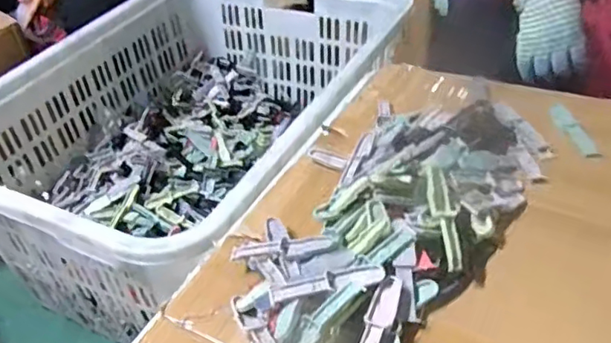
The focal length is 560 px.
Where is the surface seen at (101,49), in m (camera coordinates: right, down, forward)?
(-0.427, -0.255, 1.167)

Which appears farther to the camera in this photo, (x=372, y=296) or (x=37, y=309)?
(x=37, y=309)

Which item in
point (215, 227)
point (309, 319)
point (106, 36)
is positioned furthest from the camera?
point (106, 36)

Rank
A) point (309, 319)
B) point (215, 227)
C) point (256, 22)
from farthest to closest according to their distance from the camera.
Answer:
point (256, 22) → point (215, 227) → point (309, 319)

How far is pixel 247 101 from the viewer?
1.35 m

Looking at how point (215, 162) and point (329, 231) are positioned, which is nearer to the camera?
point (329, 231)

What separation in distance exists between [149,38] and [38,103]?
33.2 centimetres

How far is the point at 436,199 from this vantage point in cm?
56.5

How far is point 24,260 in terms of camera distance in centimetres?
92.2

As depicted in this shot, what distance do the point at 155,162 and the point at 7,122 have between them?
0.961 feet

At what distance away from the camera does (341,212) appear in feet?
1.91

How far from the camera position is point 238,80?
1386mm

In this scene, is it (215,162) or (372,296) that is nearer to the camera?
(372,296)

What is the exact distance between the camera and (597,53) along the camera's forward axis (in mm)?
1012

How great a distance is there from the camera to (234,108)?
1336 millimetres

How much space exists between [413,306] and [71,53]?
0.88 meters

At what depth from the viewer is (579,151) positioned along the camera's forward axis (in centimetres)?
70.5

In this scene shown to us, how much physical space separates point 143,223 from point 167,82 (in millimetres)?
436

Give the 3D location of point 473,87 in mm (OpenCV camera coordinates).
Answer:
(236, -117, 824)

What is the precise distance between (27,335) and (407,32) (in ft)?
3.96

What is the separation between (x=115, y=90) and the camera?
1204 mm

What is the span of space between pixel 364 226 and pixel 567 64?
463mm

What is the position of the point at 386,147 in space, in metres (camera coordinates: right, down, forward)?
(0.098, -0.029, 0.695)
